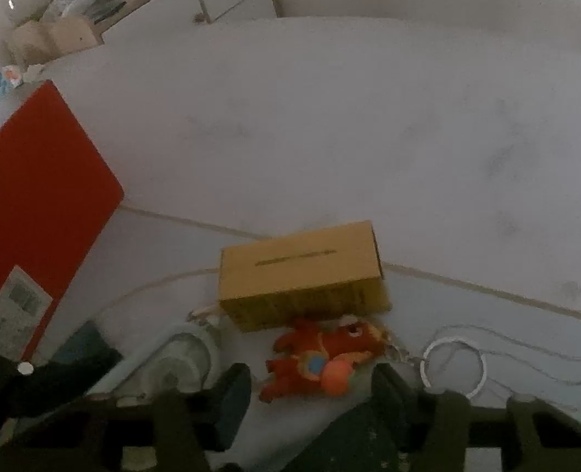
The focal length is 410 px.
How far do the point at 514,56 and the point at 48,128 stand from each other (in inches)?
14.26

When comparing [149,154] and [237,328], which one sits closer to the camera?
[237,328]

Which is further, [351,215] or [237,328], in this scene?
[351,215]

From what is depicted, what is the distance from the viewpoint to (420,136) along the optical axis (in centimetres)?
25.1

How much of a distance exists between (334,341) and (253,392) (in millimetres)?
44

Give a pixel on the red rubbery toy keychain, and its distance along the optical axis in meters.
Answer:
(321, 359), 0.159 meters

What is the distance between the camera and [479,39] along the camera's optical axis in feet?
1.059

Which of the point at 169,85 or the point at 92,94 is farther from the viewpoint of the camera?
the point at 92,94

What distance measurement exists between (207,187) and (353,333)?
148 millimetres

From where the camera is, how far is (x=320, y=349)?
16.3 centimetres

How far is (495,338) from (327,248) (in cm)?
8.5

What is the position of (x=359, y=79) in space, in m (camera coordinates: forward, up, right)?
(0.311, 0.127, 0.054)

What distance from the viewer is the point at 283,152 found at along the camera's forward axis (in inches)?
10.67

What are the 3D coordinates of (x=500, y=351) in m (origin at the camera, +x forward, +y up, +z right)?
(0.154, -0.048, 0.090)

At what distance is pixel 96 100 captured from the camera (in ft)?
1.435

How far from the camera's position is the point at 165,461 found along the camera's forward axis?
6.1 cm

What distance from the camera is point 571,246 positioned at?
0.176 metres

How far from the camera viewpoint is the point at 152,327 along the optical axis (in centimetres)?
20.8
